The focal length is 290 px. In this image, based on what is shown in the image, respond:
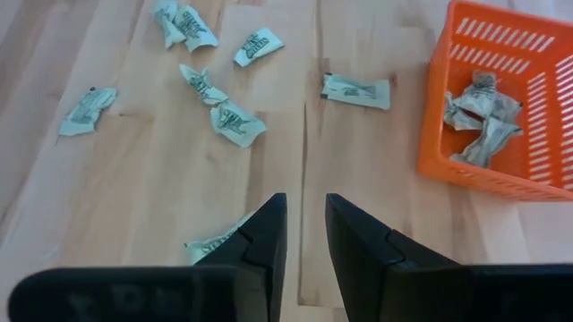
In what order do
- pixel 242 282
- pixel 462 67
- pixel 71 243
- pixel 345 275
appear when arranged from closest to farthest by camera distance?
pixel 242 282 < pixel 345 275 < pixel 71 243 < pixel 462 67

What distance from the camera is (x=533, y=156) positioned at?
0.24m

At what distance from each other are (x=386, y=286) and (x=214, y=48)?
0.911 ft

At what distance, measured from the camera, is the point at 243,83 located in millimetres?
271

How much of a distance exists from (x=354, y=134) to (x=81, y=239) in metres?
0.23

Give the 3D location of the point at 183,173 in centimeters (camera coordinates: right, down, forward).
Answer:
(-8.2, 1.2, 23.8)

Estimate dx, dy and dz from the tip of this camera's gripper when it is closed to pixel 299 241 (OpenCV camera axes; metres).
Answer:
(0.000, 0.043, 0.111)

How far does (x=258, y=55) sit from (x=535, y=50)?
24.3 cm

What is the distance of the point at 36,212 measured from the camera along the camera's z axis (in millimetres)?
223

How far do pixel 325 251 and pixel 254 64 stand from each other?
0.592 feet

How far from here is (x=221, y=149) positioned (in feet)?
0.81

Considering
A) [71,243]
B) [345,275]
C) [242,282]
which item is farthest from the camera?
[71,243]

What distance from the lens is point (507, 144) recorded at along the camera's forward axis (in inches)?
9.80

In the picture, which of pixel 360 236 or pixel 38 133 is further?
pixel 38 133

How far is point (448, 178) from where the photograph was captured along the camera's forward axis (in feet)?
0.73

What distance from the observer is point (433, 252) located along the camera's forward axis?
6.4 centimetres

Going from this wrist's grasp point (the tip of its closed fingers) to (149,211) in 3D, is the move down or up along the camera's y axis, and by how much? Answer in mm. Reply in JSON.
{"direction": "down", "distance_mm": 22}

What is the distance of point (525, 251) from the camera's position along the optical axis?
0.22 metres

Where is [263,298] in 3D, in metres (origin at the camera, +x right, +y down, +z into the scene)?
(-0.004, 0.026, 0.055)

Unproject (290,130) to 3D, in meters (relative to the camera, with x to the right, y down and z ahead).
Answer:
(0.005, -0.026, 0.254)

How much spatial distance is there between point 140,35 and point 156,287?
0.32m

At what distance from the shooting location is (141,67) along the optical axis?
27.5cm

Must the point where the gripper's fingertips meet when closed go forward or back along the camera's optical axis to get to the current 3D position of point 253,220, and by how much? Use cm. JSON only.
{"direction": "back", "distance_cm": 2.8}

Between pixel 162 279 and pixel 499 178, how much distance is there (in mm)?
210

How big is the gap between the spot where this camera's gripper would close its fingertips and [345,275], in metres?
0.03

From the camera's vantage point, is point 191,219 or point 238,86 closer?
point 191,219

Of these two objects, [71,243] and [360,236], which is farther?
[71,243]
